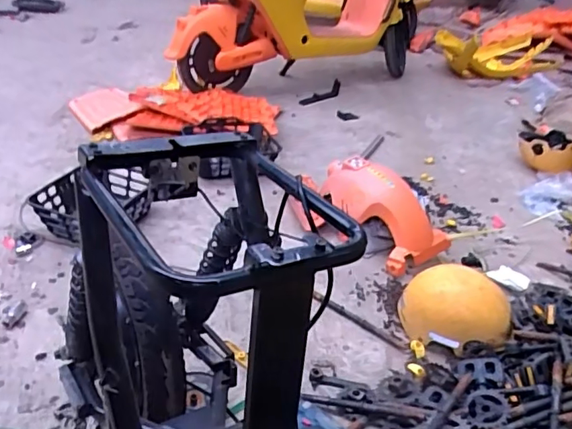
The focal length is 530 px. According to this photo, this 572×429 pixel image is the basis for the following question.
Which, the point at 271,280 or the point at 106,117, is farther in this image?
the point at 106,117

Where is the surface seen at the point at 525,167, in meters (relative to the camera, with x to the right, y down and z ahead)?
(0.909, -0.181, 2.089)

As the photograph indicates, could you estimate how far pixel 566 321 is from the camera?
116.7 centimetres

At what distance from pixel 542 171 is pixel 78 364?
5.935 ft

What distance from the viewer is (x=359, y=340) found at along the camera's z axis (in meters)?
1.202

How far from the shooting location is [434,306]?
1.193m

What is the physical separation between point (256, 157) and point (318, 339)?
65.4cm

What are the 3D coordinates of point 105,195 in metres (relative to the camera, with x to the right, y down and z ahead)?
(-0.178, -0.019, 0.513)

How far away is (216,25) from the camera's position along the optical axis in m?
2.422

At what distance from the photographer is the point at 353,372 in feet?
3.664

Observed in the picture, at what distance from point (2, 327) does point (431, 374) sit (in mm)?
909

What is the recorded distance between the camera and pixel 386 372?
112.3 centimetres

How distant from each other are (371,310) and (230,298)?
1.127ft

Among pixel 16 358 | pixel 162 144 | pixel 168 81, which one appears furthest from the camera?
pixel 168 81

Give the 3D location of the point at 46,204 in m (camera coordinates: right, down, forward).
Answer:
(-0.655, -0.029, 1.405)

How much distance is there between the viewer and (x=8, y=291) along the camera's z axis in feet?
3.978

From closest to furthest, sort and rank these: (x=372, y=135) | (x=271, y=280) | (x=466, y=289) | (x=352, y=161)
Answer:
(x=271, y=280) → (x=466, y=289) → (x=352, y=161) → (x=372, y=135)

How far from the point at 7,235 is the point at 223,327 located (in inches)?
28.29

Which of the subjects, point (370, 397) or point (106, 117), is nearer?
point (370, 397)

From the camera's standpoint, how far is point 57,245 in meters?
1.373

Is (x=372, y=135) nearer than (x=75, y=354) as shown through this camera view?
No

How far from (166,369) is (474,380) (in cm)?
62.2

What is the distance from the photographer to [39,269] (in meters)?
1.276
